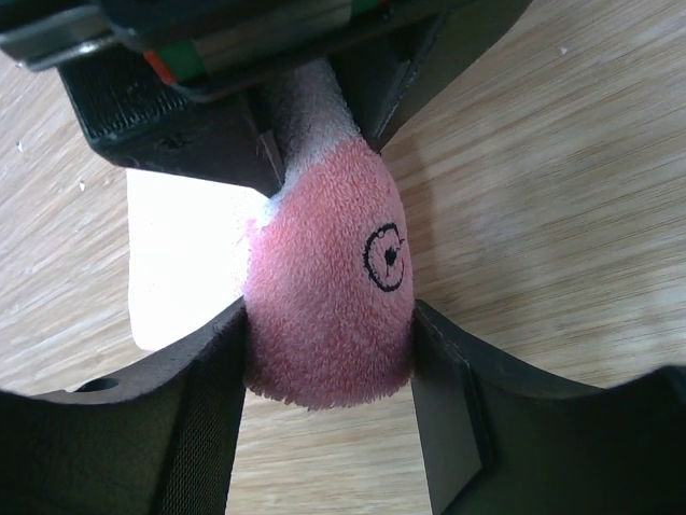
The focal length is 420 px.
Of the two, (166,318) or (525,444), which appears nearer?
(525,444)

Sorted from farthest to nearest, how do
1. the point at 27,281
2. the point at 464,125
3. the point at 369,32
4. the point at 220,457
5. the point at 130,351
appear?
the point at 27,281 > the point at 130,351 > the point at 464,125 > the point at 220,457 > the point at 369,32

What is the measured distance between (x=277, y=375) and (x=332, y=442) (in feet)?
0.241

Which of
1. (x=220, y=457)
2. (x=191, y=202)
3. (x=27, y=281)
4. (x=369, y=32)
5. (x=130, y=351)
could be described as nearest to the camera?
(x=369, y=32)

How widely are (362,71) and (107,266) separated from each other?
0.211 meters

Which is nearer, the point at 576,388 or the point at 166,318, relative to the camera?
the point at 576,388

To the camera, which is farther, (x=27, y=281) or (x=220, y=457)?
(x=27, y=281)

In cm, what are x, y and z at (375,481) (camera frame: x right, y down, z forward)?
(1.3, 8.8, 16.5)

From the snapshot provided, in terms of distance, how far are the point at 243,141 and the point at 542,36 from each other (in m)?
0.105

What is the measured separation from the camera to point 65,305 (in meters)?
0.266

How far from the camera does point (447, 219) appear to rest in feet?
0.475

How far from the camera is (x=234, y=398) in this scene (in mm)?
119

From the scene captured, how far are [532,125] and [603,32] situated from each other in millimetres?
30

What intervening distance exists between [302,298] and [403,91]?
0.057 m

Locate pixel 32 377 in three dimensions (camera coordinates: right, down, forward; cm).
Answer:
(-21.8, 8.4, 29.4)

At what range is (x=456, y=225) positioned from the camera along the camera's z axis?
14.3cm

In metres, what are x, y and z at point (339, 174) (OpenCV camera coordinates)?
(-0.001, -0.022, 0.109)

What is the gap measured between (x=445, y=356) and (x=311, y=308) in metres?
0.036

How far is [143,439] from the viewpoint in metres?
0.062

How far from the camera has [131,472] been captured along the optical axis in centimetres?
6.1

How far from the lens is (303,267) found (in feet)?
0.366

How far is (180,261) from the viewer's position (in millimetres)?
189

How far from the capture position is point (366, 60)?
0.085m
